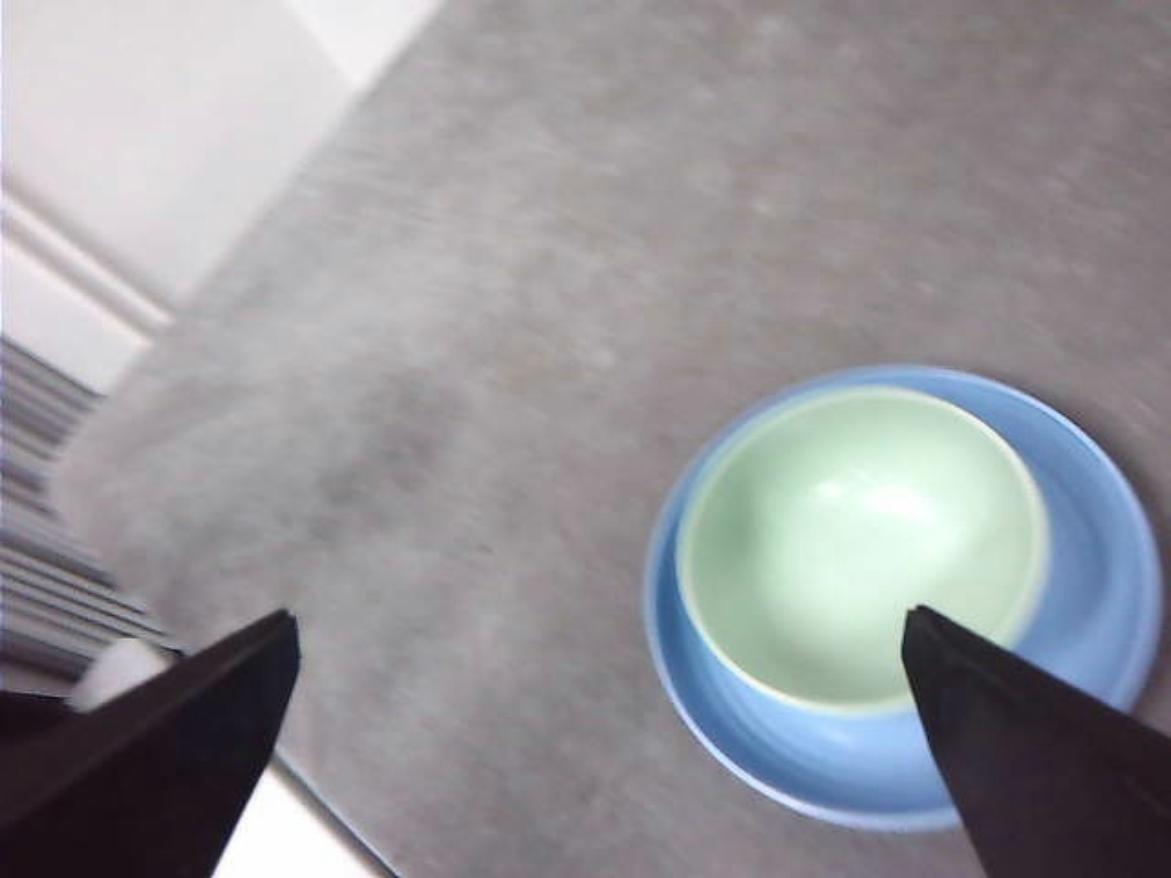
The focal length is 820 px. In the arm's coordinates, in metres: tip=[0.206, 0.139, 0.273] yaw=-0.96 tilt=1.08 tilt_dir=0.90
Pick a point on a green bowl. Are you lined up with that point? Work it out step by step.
Green bowl: at (860, 542)
Going straight down, the gripper lands: below the picture
Error right in the picture ≈ 0.006 m
Error up in the picture ≈ 0.137 m
Picture right, in the arm's axes = (cos(yaw), sin(yaw)) = (cos(-0.96), sin(-0.96)) = (0.574, -0.819)
Picture up, in the arm's axes = (-sin(yaw), cos(yaw)) = (0.819, 0.574)
Move = error right × picture right + error up × picture up = 0.006 × (0.574, -0.819) + 0.137 × (0.819, 0.574) = (0.116, 0.074) m
Goal = tip + move = (0.206, 0.139) + (0.116, 0.074) = (0.322, 0.213) m
Distance to move = √(0.116² + 0.074²) = 0.138 m
Lined up (within 0.02 m)? 0.138 ≥ 0.02, so no
